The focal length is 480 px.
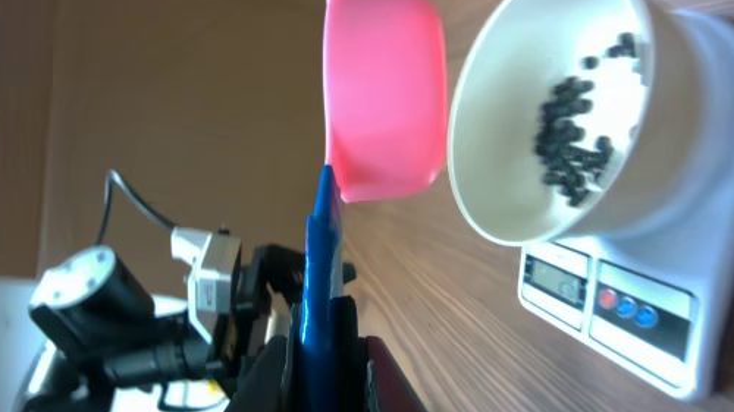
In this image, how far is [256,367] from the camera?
3.04 inches

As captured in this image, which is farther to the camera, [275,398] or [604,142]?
[604,142]

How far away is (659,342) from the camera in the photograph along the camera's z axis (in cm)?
28.5

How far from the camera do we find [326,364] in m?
0.083

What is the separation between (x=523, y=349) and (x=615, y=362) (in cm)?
9.4

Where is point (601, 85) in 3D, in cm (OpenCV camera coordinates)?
(15.1, -7.8, 31.6)

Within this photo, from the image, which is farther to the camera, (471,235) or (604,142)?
(471,235)

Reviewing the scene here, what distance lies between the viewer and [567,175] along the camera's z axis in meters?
0.331

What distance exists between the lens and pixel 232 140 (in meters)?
0.988

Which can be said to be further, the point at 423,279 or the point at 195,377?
the point at 423,279

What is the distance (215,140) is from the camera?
3.211 feet

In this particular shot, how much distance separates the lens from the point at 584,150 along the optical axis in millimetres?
320

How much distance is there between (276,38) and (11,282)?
0.768 m

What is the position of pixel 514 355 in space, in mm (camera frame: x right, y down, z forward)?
(127, 130, 431)

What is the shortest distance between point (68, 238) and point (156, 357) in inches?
29.91

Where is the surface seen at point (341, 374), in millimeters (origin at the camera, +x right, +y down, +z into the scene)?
(-5, 29, 84)

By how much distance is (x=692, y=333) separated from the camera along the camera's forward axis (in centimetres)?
26.7

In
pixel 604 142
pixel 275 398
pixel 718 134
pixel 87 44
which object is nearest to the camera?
pixel 275 398

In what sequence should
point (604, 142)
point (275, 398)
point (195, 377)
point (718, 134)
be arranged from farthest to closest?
point (195, 377)
point (604, 142)
point (718, 134)
point (275, 398)

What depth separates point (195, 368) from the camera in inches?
14.19

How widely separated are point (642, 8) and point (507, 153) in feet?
0.520

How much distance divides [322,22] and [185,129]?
1.200 ft

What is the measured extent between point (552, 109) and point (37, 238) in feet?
3.375
